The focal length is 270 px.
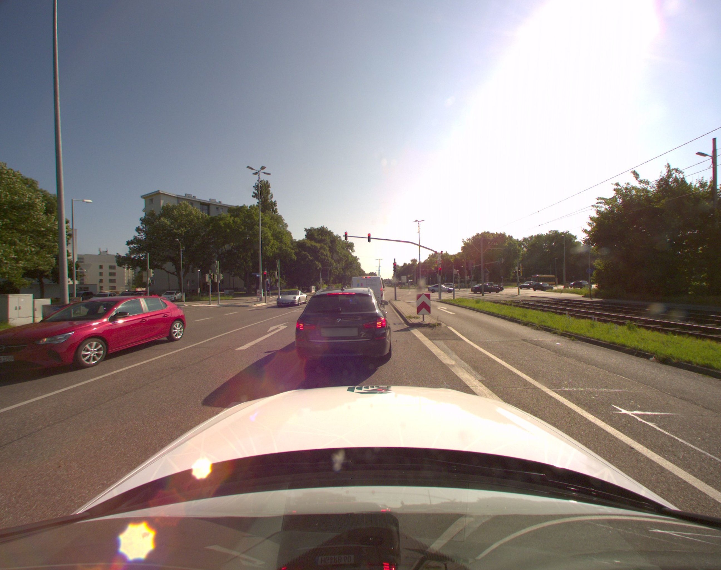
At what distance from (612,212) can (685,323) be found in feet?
62.9

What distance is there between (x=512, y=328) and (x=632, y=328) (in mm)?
3276

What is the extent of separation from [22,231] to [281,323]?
26.1 meters

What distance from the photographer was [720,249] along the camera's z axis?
1817cm

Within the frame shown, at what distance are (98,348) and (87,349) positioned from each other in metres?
0.16

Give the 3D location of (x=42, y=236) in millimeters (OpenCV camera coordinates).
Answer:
(-25232, -3616, 21057)

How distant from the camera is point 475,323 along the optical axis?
32.6ft

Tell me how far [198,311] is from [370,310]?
7.67m

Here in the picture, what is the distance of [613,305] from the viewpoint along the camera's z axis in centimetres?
1800

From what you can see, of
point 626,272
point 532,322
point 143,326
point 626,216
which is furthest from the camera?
point 626,272

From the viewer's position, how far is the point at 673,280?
21.0m

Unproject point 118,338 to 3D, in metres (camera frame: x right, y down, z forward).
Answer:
(-5.82, 1.28, 6.36)

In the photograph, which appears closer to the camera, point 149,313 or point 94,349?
point 94,349

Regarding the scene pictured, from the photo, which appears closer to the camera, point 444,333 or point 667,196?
point 444,333

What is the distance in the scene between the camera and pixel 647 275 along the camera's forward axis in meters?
22.9

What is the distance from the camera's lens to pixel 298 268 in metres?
57.6

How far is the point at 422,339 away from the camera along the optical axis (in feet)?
24.0

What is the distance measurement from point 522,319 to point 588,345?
362cm

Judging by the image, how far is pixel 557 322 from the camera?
958cm

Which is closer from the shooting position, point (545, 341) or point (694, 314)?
point (545, 341)

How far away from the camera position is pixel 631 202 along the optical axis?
23.1 m

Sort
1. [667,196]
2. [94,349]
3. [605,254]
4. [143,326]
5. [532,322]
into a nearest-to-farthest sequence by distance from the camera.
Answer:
[94,349]
[143,326]
[532,322]
[667,196]
[605,254]

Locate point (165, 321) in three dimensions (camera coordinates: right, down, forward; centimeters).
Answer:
(-579, 110, 781)
